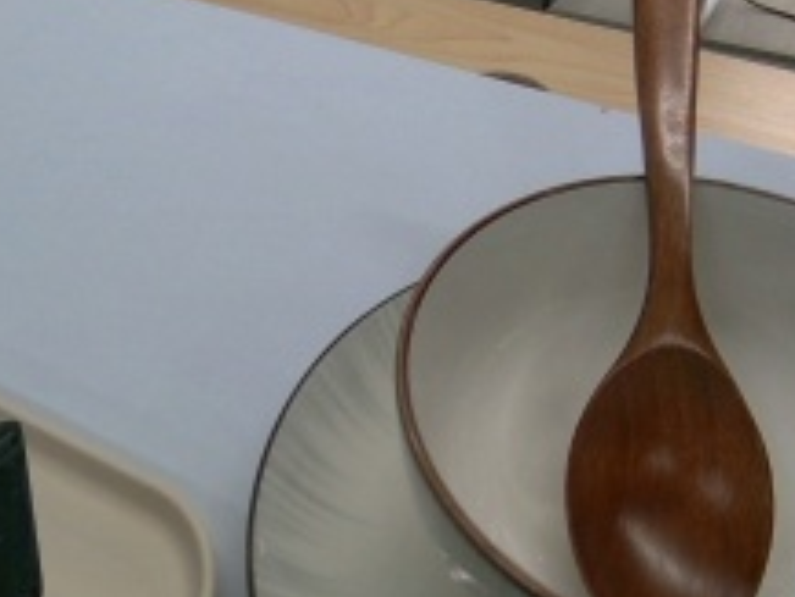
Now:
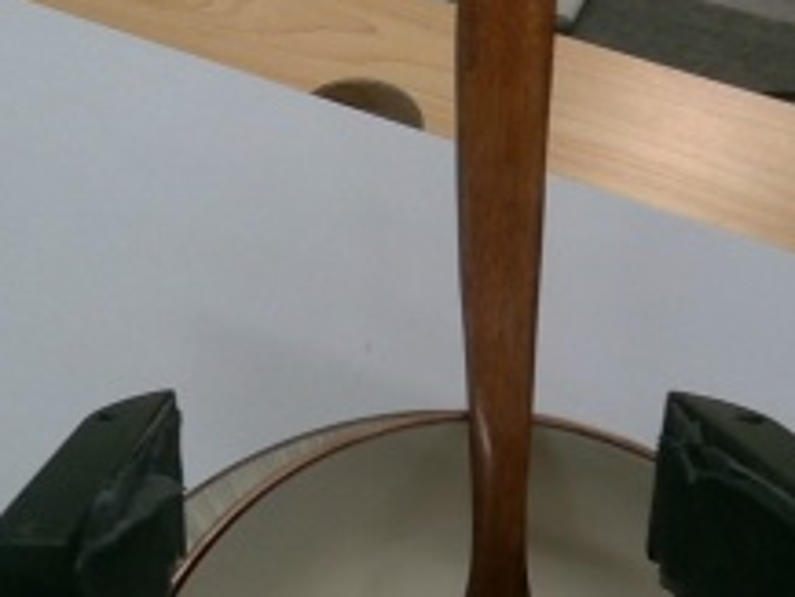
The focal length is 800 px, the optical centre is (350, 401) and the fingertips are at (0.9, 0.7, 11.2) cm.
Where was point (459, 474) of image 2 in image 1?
[637, 222]
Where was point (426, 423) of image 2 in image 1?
[606, 181]
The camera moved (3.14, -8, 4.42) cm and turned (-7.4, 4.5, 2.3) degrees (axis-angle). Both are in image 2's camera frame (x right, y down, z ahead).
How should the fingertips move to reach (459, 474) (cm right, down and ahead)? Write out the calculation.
In image 1: (637, 222)
Lens distortion: small
With the camera's turn undone = (637, 222) rotated by (7.4, -4.5, -2.3) degrees = (568, 105)
Shift in y = 105 - 474 = -369 px
Pixels from centre = 105 - 401 = -296 px
Depth = (focal length * move down - pixels from centre * move ahead) / shift = (800 * (-8) - (-296) * 4.42) / (-369) = (-6400 - (-1308.32)) / (-369) = -5091.68 / (-369) = 13.8 cm
Right of the camera = (x - centre x) * depth / focal length = (459 - 350) * 13.8 / 800 = 1.9 cm
Down from the camera = (y - centre y) * depth / focal length = (474 - 401) * 13.8 / 800 = 1.3 cm
From the fingertips = (right, down, depth) - fingertips = (1.9, 1.3, 13.8) - (0.9, 0.7, 11.2) = (1.0, 0.6, 2.6) cm
Would closing now pinch that exact spot? no
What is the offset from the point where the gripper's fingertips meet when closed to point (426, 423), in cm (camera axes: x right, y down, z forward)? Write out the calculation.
In image 1: (606, 181)
Lens distortion: small
With the camera's turn undone = (606, 181) rotated by (7.4, -4.5, -2.3) degrees = (537, 62)
Shift in y = 62 - 423 = -361 px
Pixels from centre = 62 - 401 = -339 px
Depth = (focal length * move down - pixels from centre * move ahead) / shift = (800 * (-8) - (-339) * 4.42) / (-361) = (-6400 - (-1498.38)) / (-361) = -4901.62 / (-361) = 13.6 cm
Right of the camera = (x - centre x) * depth / focal length = (426 - 350) * 13.6 / 800 = 1.3 cm
Down from the camera = (y - centre y) * depth / focal length = (423 - 401) * 13.6 / 800 = 0.4 cm
From the fingertips = (right, down, depth) - fingertips = (1.3, 0.4, 13.6) - (0.9, 0.7, 11.2) = (0.4, -0.3, 2.4) cm
Would closing now pinch that exact spot? no
